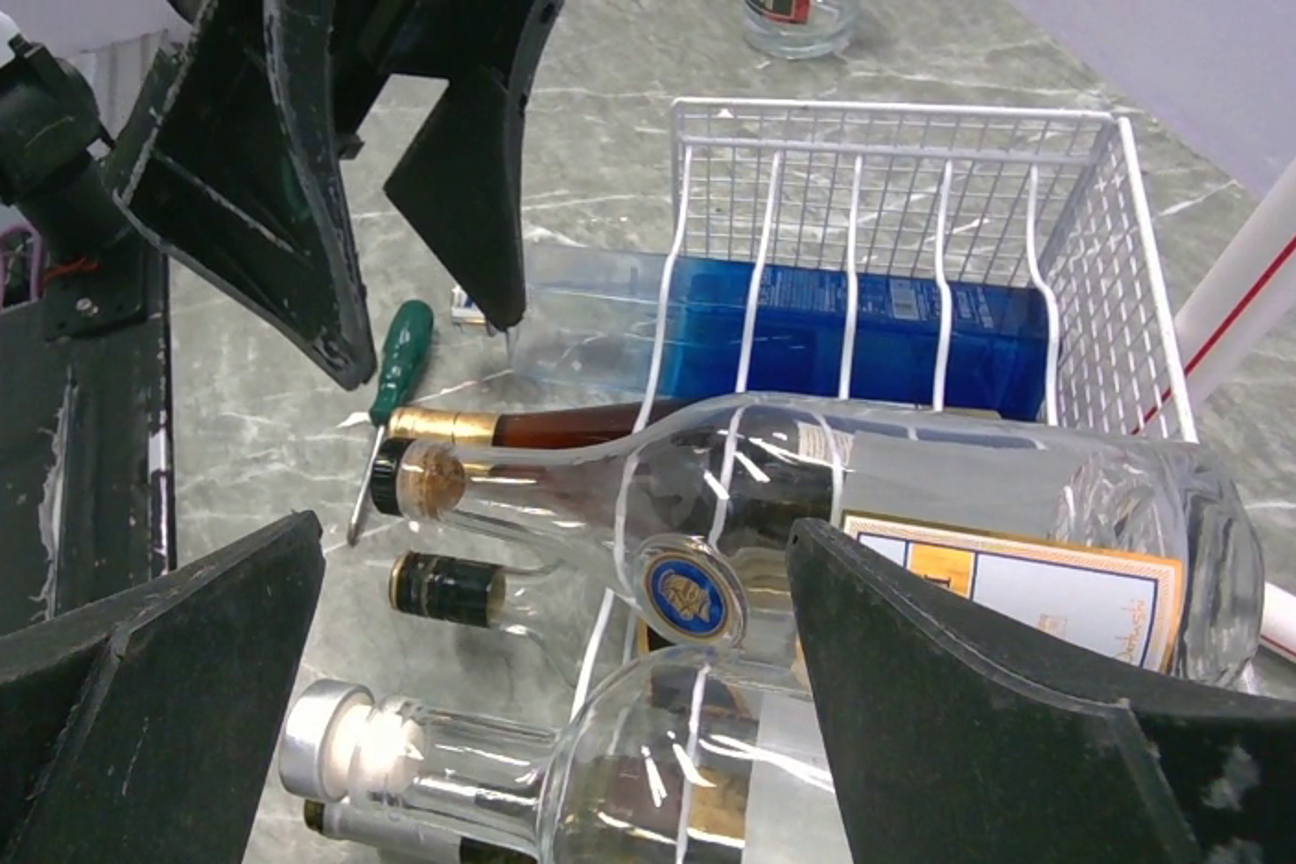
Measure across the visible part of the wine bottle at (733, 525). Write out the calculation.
Physical span ≈ 25.4 cm
Endpoints: (379, 507), (1259, 552)
Apparent span = √((1259 − 379)² + (552 − 507)²) = 881 px
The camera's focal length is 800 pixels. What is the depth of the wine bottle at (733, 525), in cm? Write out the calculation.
Distance from the camera = focal length × physical span ÷ apparent span = 800 × 25.4 ÷ 881 = 23.1 cm
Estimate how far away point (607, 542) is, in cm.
24.4
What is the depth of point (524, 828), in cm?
21.1
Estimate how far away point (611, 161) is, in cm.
59.7
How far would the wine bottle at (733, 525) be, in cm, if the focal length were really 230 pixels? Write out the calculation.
Distance from the camera = focal length × physical span ÷ apparent span = 230 × 25.4 ÷ 881 = 6.6 cm
